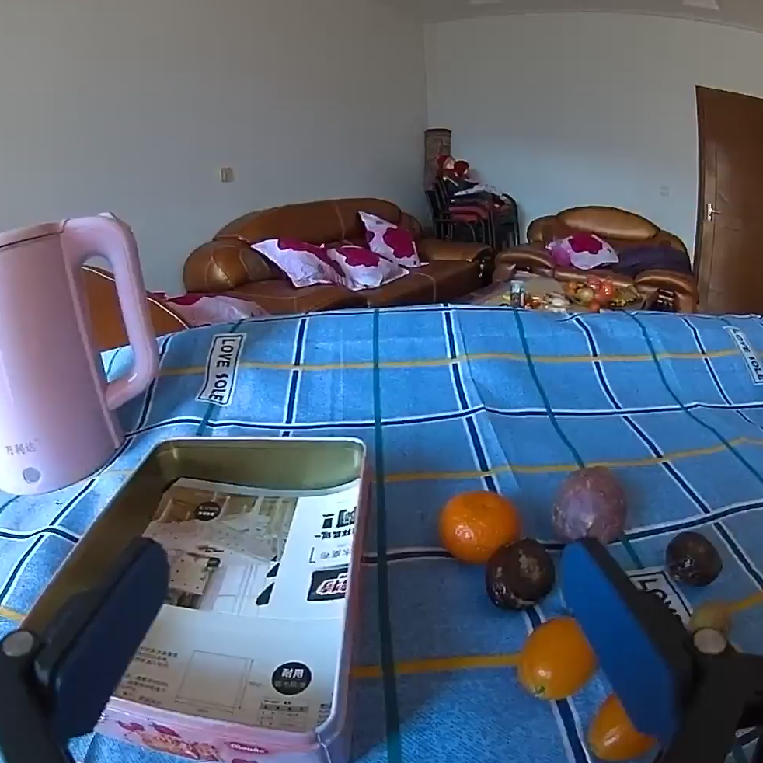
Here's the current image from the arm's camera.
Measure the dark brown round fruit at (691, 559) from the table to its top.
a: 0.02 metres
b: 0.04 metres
a
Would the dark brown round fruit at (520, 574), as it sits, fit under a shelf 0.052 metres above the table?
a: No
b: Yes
b
